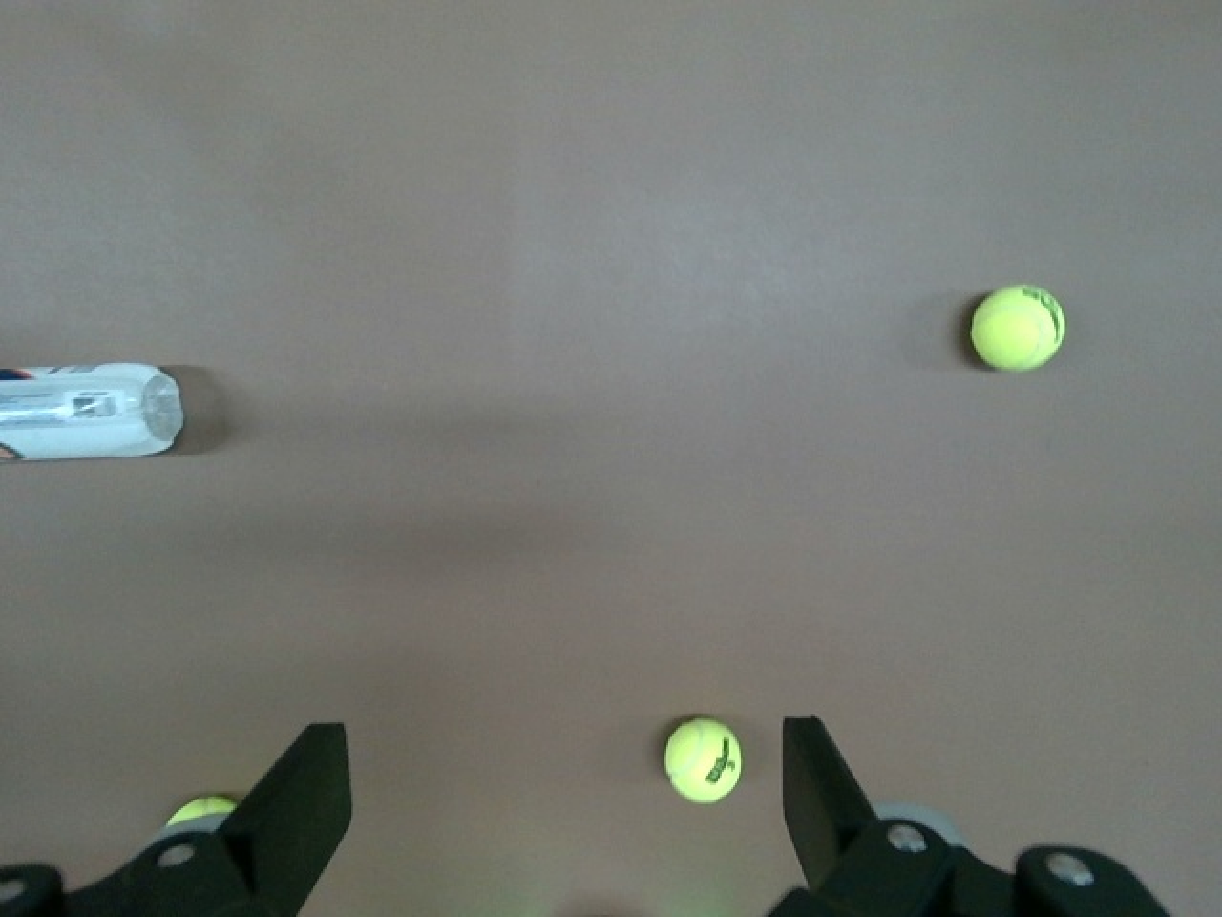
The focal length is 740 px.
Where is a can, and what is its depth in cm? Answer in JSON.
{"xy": [86, 413], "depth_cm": 55.5}
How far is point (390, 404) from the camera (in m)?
0.633
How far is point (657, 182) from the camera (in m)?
0.600
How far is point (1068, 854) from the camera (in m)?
0.097
